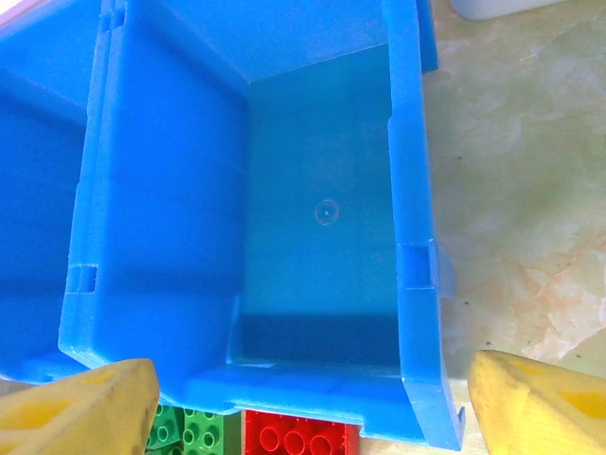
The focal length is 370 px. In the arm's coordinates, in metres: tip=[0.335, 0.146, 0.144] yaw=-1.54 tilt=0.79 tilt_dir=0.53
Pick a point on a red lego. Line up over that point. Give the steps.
Red lego: at (272, 433)
Spot straight below the gripper: (413, 341)
Gap right in the image ≈ -0.082 m
Gap up in the image ≈ -0.051 m
Image right, in the arm's axes = (cos(yaw), sin(yaw)) = (cos(-1.54), sin(-1.54)) = (0.031, -1.000)
Image up, in the arm's axes = (-sin(yaw), cos(yaw)) = (1.000, 0.031)
Move = gap right × image right + gap up × image up = -0.082 × (0.031, -1.000) + (-0.051) × (1.000, 0.031) = (-0.054, 0.080) m
New position = tip + move = (0.335, 0.146) + (-0.054, 0.080) = (0.281, 0.226) m
Length of the move = √((-0.054)² + 0.080²) = 0.097 m
Lined up to begin with (within 0.02 m)? 0.097 ≥ 0.02, so no
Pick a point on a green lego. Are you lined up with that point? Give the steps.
Green lego: at (211, 433)
Spot straight below the gripper: (413, 341)
Gap right in the image ≈ -0.123 m
Gap up in the image ≈ -0.053 m
Image right, in the arm's axes = (cos(yaw), sin(yaw)) = (cos(-1.54), sin(-1.54)) = (0.031, -1.000)
Image up, in the arm's axes = (-sin(yaw), cos(yaw)) = (1.000, 0.031)
Move = gap right × image right + gap up × image up = -0.123 × (0.031, -1.000) + (-0.053) × (1.000, 0.031) = (-0.057, 0.121) m
New position = tip + move = (0.335, 0.146) + (-0.057, 0.121) = (0.278, 0.267) m
Length of the move = √((-0.057)² + 0.121²) = 0.134 m
Lined up (within 0.02 m)? 0.134 ≥ 0.02, so no
